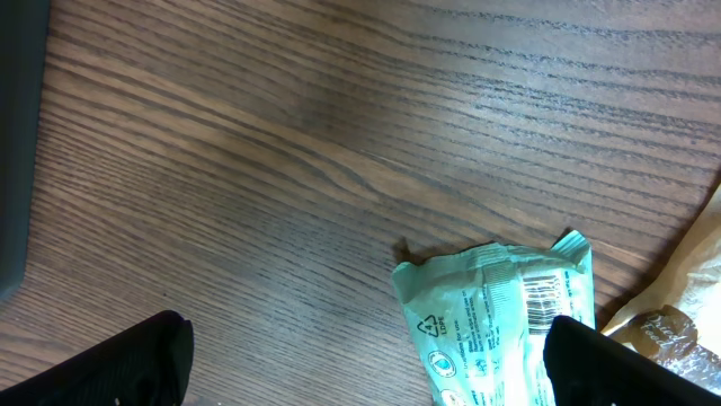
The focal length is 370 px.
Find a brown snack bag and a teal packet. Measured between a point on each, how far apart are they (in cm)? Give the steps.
Brown snack bag: pixel (667, 323), depth ~ 14.2 cm
Teal packet: pixel (484, 297), depth ~ 14.6 cm
Gap in the image plane ~ 7.2 cm
Depth gap = 14.6 - 14.2 = 0.4 cm
Distance = sqrt(gap in the image plane**2 + depth gap**2) = sqrt(7.2**2 + 0.4**2) = 7.2 cm
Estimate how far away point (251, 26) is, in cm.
14.7
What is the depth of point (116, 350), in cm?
7.1
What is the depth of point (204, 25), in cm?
14.9
